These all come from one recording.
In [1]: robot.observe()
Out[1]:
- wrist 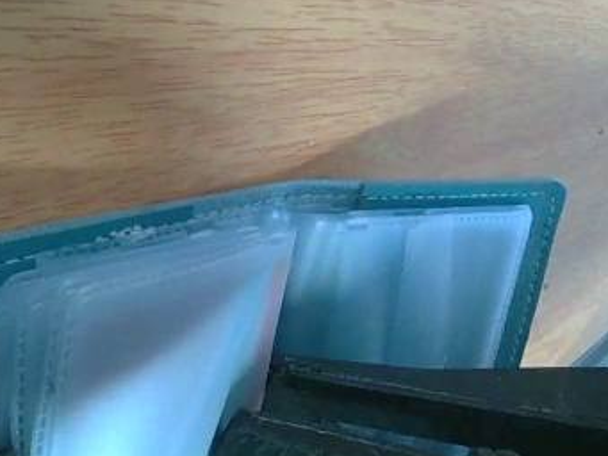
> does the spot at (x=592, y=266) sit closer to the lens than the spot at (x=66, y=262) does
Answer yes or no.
no
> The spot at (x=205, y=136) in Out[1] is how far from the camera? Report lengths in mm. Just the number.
119
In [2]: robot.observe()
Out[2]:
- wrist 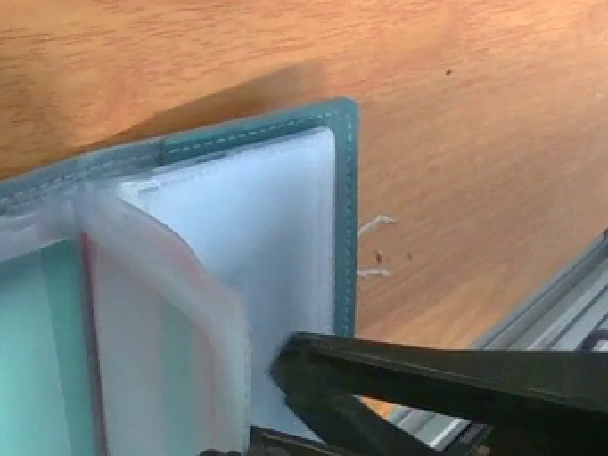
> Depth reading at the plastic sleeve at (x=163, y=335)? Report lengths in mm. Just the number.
119
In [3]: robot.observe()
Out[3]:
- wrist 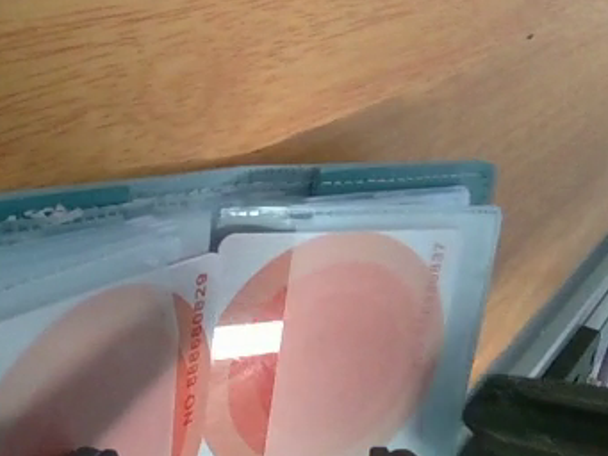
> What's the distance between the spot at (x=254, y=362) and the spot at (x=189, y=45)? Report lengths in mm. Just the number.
54
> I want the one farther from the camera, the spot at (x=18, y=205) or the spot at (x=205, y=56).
spot at (x=205, y=56)
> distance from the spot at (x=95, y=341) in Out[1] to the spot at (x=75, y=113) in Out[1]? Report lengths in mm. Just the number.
33
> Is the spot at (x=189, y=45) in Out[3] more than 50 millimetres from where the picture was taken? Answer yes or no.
yes
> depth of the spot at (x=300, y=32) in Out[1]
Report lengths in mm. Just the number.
130
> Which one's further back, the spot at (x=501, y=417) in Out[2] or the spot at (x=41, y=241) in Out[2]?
spot at (x=501, y=417) in Out[2]
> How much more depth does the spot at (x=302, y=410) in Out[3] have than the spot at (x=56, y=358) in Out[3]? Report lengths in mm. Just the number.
46
